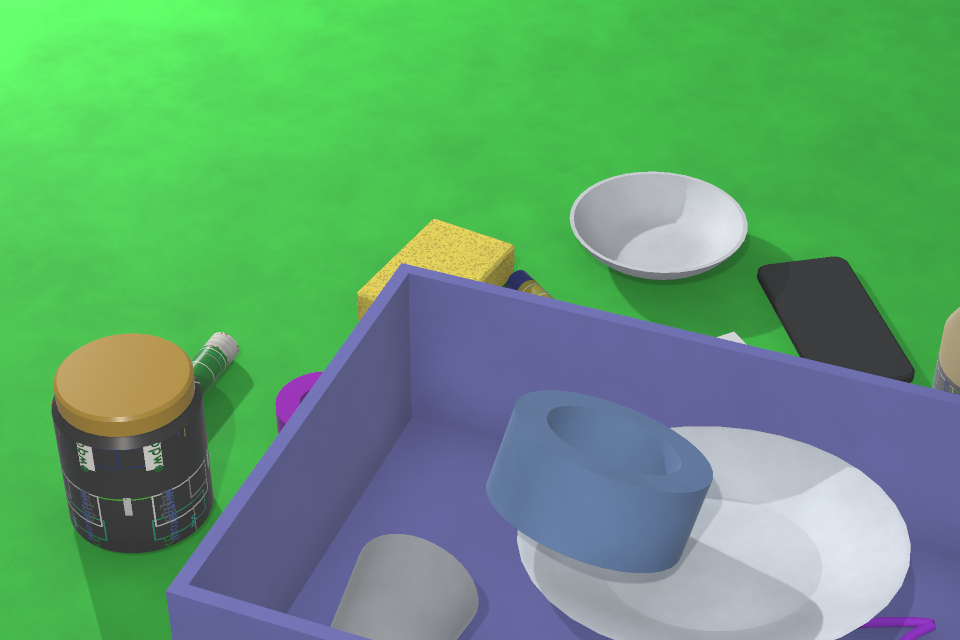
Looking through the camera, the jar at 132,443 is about 1.07 meters away.
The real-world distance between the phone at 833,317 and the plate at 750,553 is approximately 0.32 meters.
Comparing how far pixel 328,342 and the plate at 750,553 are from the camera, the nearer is the plate at 750,553.
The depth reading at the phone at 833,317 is 1.30 meters.
